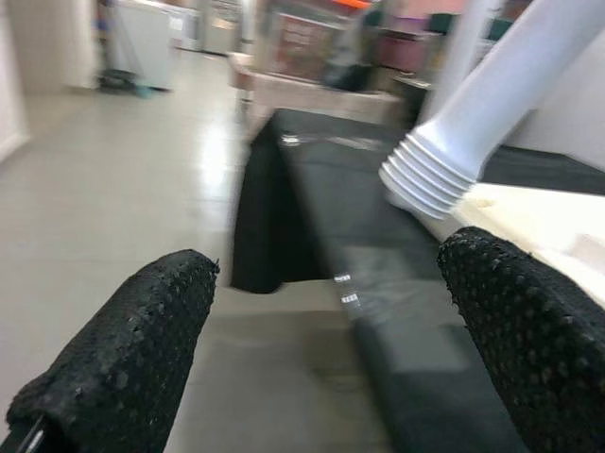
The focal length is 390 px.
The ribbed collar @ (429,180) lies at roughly 0.366 m from the camera.
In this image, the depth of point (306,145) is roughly 0.555 m.
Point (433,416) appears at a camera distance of 0.198 m.
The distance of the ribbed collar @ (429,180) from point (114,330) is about 0.343 m.
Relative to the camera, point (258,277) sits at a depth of 0.886 m.
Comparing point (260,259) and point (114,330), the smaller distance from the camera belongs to point (114,330).
